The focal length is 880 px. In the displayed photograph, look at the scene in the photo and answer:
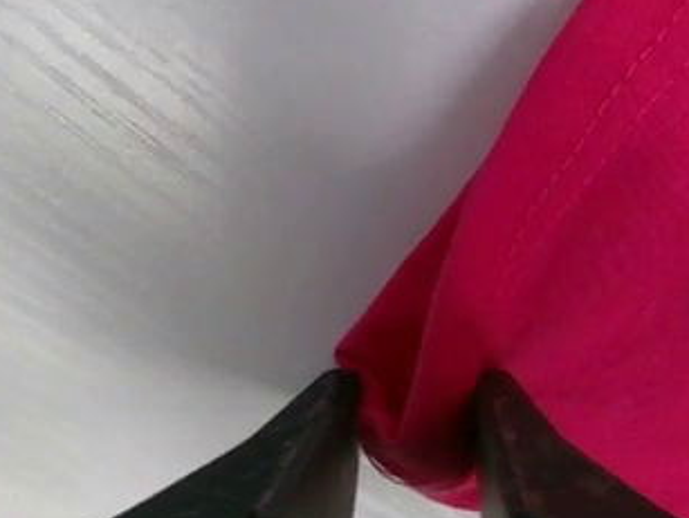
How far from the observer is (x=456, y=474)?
15.0 cm

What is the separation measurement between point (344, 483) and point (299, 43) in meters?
0.070

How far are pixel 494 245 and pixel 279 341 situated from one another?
40mm

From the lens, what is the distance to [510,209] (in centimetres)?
12.9

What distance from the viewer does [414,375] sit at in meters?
0.140

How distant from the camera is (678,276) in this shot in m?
0.137

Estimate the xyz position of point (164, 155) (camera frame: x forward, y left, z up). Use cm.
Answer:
(13.4, 2.6, 1.5)

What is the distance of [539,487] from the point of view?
90mm

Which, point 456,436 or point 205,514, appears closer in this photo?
point 205,514

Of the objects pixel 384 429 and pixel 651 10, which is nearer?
pixel 651 10

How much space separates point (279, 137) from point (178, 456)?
0.203 feet

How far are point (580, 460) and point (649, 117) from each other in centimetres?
5.4

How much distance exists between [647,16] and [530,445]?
61 mm

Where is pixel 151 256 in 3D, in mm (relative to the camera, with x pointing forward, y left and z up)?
(141, 30, 0)

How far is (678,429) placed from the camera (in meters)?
0.149

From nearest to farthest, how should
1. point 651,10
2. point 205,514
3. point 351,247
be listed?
point 205,514, point 651,10, point 351,247

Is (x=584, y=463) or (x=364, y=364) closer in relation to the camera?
(x=584, y=463)

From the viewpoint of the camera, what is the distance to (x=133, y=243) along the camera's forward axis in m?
0.140

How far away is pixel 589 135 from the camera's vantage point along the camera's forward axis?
0.125 m

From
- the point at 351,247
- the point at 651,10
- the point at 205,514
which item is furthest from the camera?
the point at 351,247

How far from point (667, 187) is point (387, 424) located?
0.059 meters

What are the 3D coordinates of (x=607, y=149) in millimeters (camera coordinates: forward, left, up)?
(127, -39, 16)

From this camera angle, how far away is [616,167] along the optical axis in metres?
0.129
